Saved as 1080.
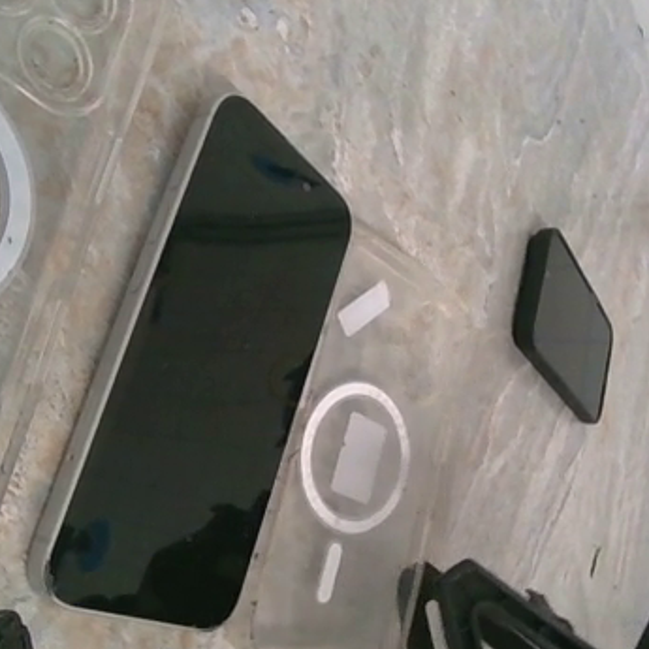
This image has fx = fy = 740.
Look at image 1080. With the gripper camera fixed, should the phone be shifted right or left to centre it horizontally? right
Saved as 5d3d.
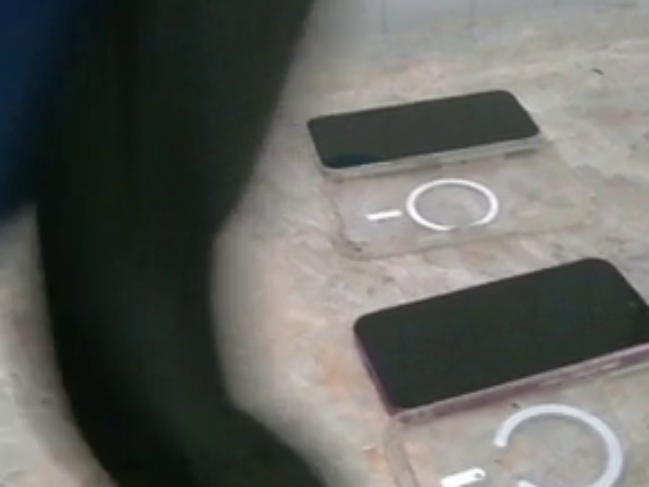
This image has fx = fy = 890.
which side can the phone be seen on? right
